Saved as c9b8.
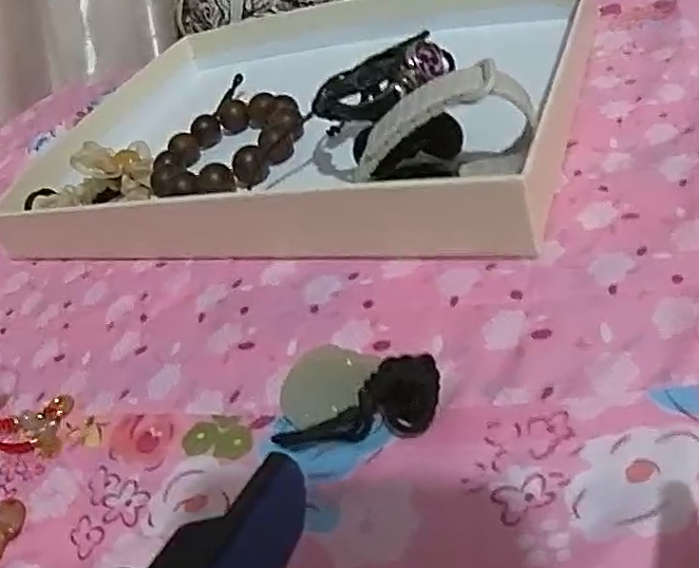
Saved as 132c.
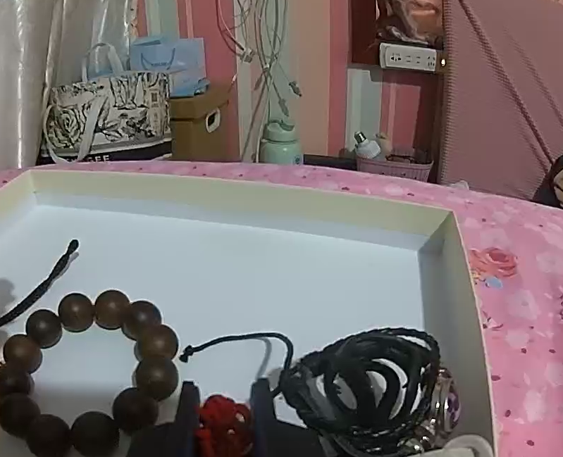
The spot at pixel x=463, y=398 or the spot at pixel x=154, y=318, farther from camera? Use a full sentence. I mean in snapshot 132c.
Comparing the spot at pixel x=154, y=318 and the spot at pixel x=463, y=398, the more distant object is the spot at pixel x=154, y=318.
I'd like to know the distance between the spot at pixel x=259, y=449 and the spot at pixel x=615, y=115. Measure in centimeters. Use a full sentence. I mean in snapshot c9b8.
A straight line from the spot at pixel x=259, y=449 to the spot at pixel x=615, y=115 would be 20.7 cm long.
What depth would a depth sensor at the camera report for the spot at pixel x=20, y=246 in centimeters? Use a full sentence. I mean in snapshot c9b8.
The depth of the spot at pixel x=20, y=246 is 34.6 cm.
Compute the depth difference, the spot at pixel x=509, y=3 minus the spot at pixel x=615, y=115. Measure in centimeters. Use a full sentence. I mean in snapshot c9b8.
Subtracting the depth of the spot at pixel x=615, y=115 from that of the spot at pixel x=509, y=3 gives 11.0 cm.
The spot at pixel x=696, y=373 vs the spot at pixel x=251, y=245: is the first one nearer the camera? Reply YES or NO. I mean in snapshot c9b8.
YES
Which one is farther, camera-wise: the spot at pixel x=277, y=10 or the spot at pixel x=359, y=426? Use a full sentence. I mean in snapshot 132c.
Depth comparison of the spot at pixel x=277, y=10 and the spot at pixel x=359, y=426: the farther is the spot at pixel x=277, y=10.
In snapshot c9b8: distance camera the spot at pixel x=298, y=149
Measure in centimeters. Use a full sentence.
Relative to the camera, the spot at pixel x=298, y=149 sits at a depth of 33.4 cm.
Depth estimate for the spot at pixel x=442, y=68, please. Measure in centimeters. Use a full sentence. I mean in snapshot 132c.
The z-distance from the camera to the spot at pixel x=442, y=68 is 95.6 cm.
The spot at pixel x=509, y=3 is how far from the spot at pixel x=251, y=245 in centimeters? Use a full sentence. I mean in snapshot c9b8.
A string stretched from the spot at pixel x=251, y=245 to the spot at pixel x=509, y=3 would measure 24.0 cm.
